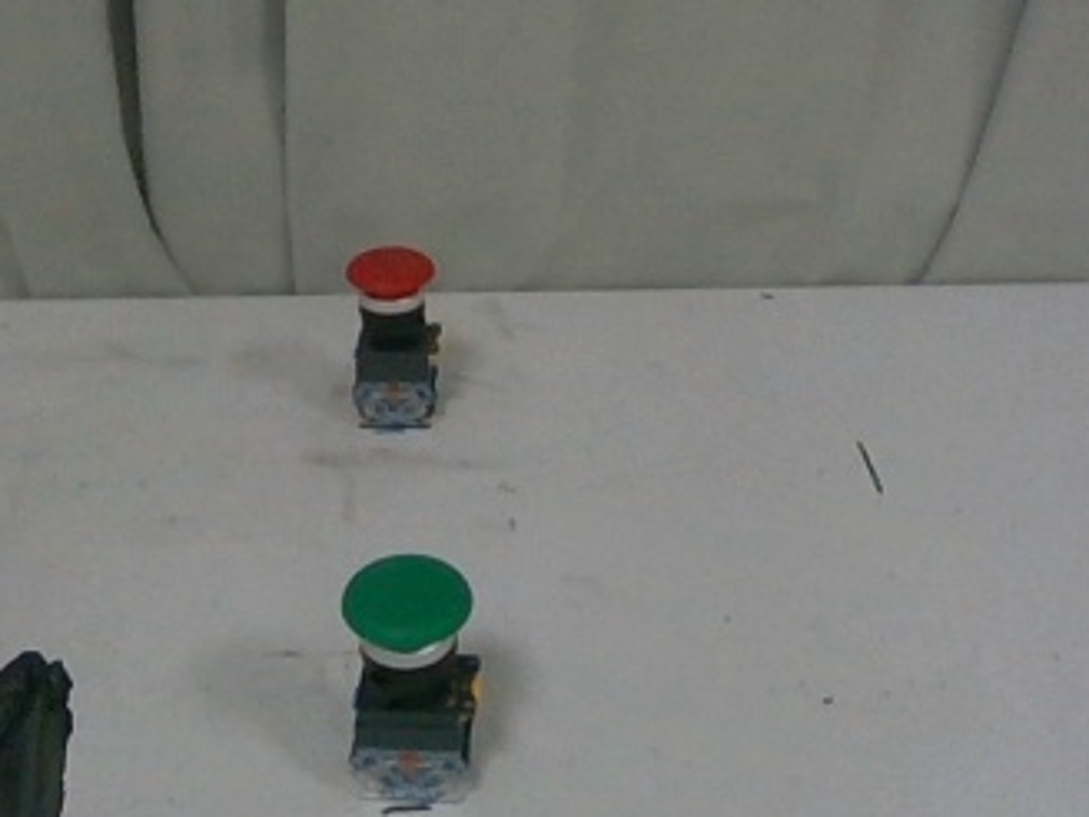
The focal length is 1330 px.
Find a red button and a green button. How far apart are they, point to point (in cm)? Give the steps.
Red button: pixel (390, 270), depth ≈ 56.5 cm
Green button: pixel (403, 602), depth ≈ 38.3 cm
Difference in the image plane ≈ 10.9 cm
Depth difference = 56.5 - 38.3 = 18.2 cm
Total distance = √(difference in the image plane² + depth difference²) = √(10.9² + 18.2²) = 21.2 cm
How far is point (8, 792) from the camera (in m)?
0.087
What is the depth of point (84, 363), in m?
0.648
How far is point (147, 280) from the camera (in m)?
0.691
